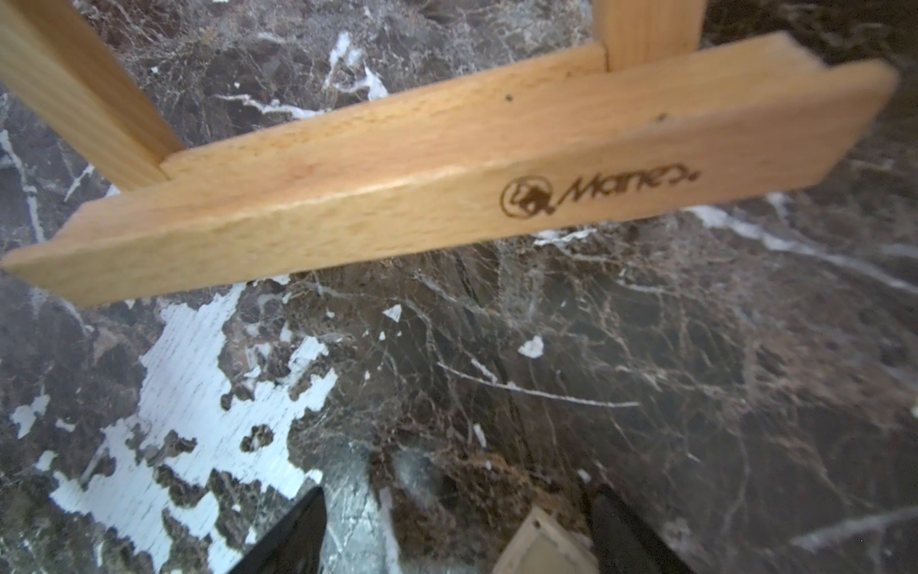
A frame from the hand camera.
> The bare wooden easel within 4 centimetres of the fingers' ends?
no
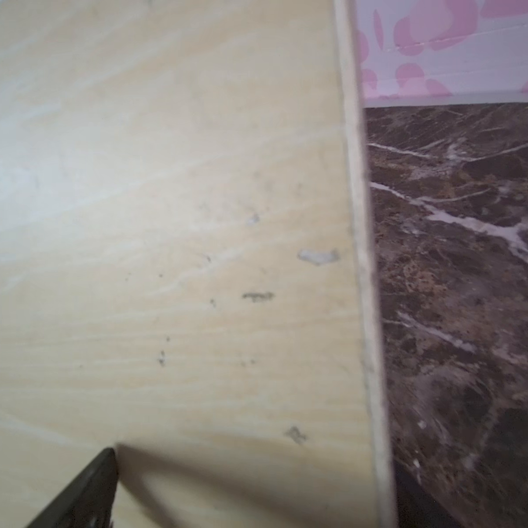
> The board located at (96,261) within 20 centimetres of the fingers' ends?
yes
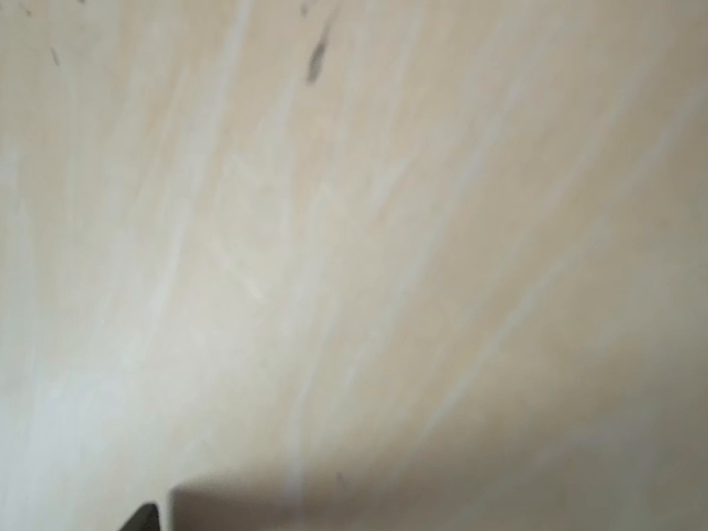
> The board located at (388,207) within 14 centimetres of the fingers' ends?
yes
